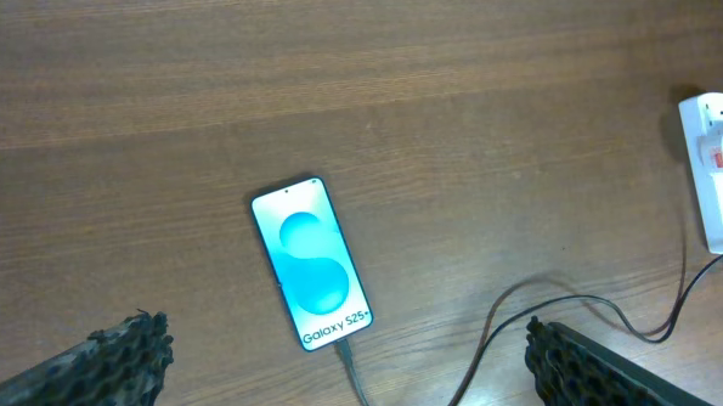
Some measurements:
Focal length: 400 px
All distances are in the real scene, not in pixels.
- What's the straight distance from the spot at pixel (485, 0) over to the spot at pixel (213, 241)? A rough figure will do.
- roughly 41 cm
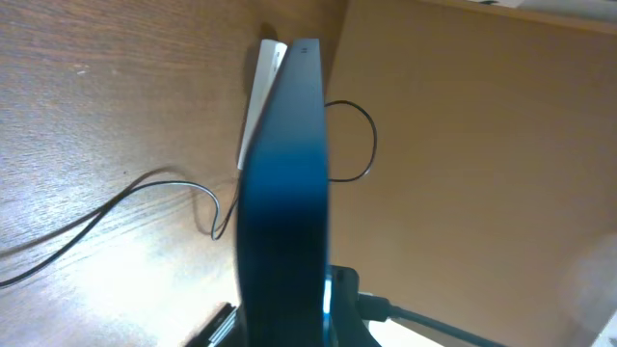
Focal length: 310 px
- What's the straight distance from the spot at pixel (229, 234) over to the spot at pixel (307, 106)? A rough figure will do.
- roughly 53 cm
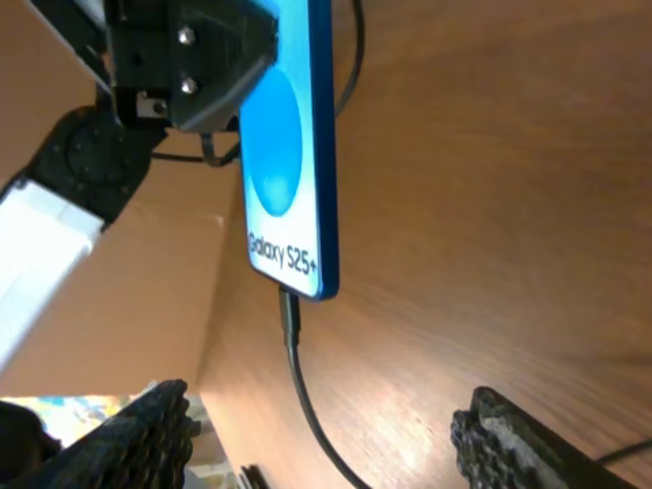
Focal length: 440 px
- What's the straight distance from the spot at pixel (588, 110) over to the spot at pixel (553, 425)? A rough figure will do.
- roughly 21 cm
